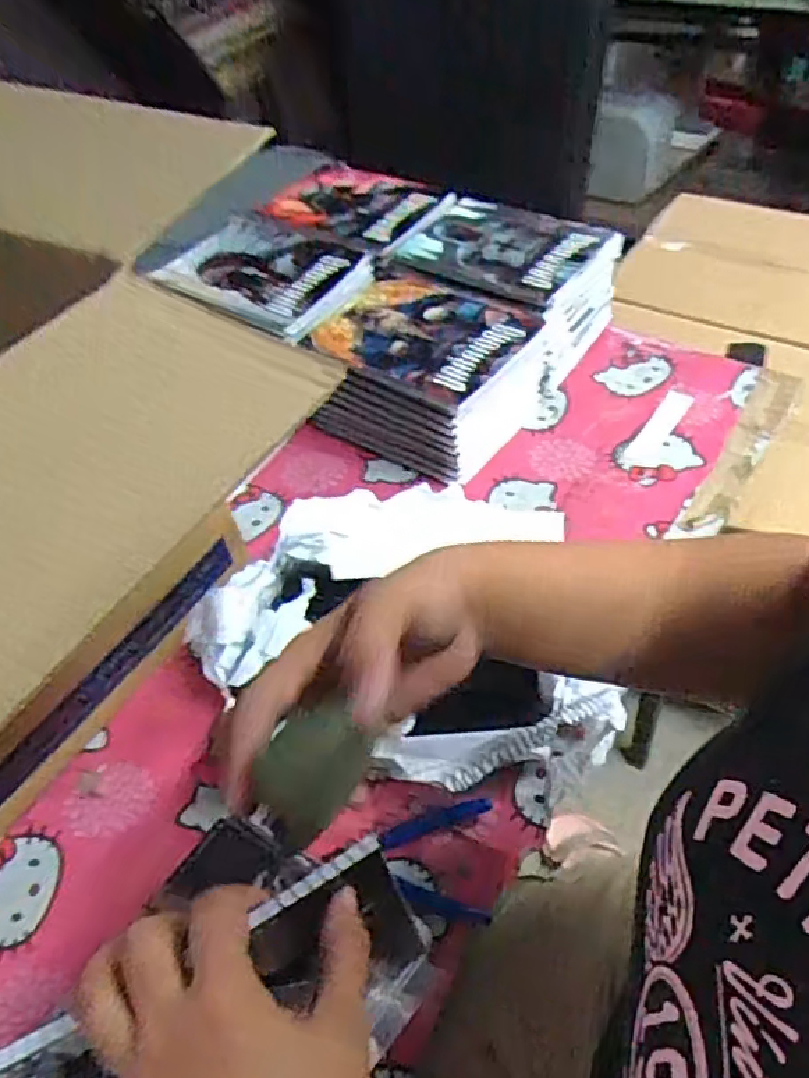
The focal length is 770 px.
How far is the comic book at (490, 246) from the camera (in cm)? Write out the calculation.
Edges: (388, 261), (621, 237)
Physical size: about 25.1 cm
Size in the image = sqrt((621 - 388)^2 + (261 - 237)^2) = 234 px
Distance = focal length * physical size / size in the image = 770 * 25.1 / 234 = 82.6 cm
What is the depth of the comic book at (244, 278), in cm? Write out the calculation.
Edges: (144, 275), (371, 259)
Physical size: about 24.3 cm
Size in the image = sqrt((371 - 144)^2 + (275 - 259)^2) = 228 px
Distance = focal length * physical size / size in the image = 770 * 24.3 / 228 = 82.1 cm
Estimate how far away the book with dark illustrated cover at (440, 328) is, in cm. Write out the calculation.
Edges: (308, 341), (544, 322)
Physical size: about 23.1 cm
Size in the image = sqrt((544 - 308)^2 + (341 - 322)^2) = 237 px
Distance = focal length * physical size / size in the image = 770 * 23.1 / 237 = 75.1 cm
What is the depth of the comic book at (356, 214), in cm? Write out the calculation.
Edges: (261, 212), (450, 193)
Physical size: about 22.1 cm
Size in the image = sqrt((450 - 261)^2 + (212 - 193)^2) = 190 px
Distance = focal length * physical size / size in the image = 770 * 22.1 / 190 = 89.6 cm
